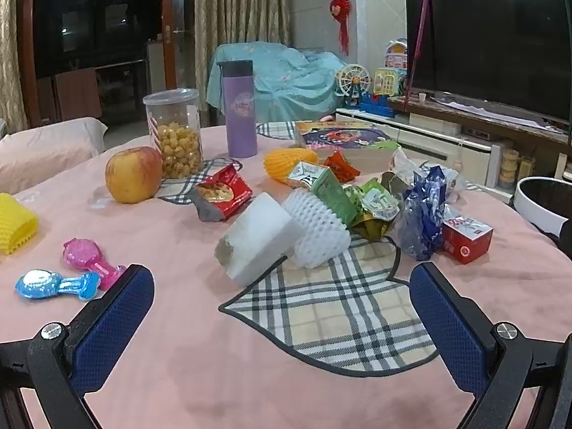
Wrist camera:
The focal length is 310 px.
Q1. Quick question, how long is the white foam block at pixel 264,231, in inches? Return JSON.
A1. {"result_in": 3}

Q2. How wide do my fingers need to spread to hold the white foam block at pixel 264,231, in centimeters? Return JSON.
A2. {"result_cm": 5}

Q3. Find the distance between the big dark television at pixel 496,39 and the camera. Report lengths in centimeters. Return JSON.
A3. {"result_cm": 120}

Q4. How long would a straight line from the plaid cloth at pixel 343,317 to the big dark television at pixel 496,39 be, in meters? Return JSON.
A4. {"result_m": 1.66}

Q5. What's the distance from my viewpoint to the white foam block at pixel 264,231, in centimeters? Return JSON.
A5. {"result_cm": 27}

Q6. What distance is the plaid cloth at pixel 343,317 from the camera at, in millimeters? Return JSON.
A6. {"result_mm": 232}

